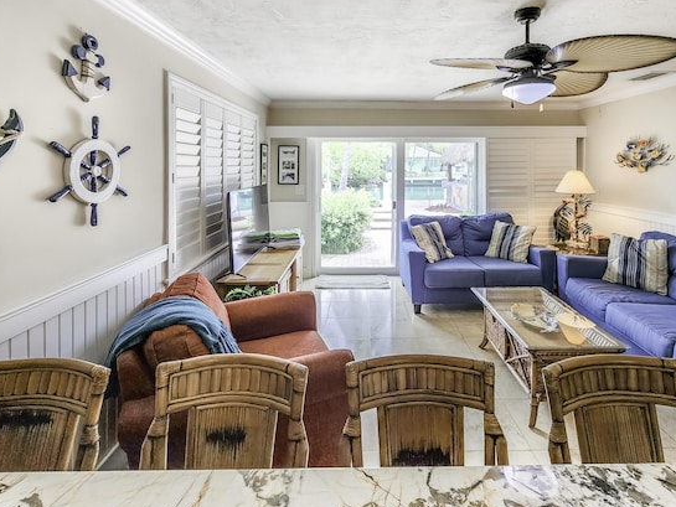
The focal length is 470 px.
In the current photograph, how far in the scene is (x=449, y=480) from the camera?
0.94 meters

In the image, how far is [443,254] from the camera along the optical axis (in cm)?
513

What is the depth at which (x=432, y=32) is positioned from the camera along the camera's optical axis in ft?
9.94

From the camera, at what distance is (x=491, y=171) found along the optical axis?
609cm

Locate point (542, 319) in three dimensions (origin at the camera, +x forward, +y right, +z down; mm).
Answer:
(3112, 1376, 441)

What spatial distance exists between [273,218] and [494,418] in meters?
5.45

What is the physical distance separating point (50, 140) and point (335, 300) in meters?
3.70

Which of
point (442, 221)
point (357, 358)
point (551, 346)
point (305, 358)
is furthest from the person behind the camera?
point (442, 221)

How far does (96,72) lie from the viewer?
2239mm

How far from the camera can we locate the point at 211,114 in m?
3.82

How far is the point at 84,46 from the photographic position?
2.13m

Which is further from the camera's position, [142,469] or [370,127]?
[370,127]

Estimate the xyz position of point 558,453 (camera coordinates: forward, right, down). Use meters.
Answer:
(1.12, 0.53, 0.48)

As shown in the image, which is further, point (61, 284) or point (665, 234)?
point (665, 234)

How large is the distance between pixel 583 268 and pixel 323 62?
9.81 ft

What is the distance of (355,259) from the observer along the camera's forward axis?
21.9 feet

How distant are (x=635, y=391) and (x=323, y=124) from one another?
5.41 meters

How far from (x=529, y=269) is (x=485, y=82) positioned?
242 centimetres

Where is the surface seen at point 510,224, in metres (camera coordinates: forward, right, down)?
(5.30, 1.97, -0.33)

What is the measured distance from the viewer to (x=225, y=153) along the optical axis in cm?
421

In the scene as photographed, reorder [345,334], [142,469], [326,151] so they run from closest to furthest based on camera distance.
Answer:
[142,469] → [345,334] → [326,151]

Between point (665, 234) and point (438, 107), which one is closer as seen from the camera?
point (665, 234)

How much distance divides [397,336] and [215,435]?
3072mm
